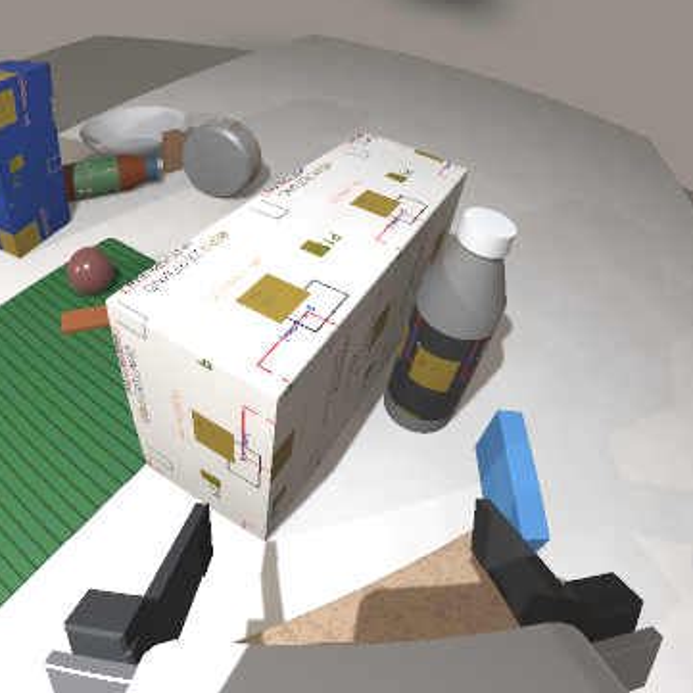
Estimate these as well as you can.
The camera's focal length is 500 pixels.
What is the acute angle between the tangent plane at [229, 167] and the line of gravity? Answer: 0°
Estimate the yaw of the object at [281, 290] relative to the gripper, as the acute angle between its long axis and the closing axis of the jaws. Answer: 60°
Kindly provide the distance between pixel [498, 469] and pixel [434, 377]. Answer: 7.0 cm
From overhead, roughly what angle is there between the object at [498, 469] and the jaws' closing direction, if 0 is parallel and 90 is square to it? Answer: 86°
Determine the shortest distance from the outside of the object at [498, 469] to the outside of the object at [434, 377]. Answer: 2.6 cm
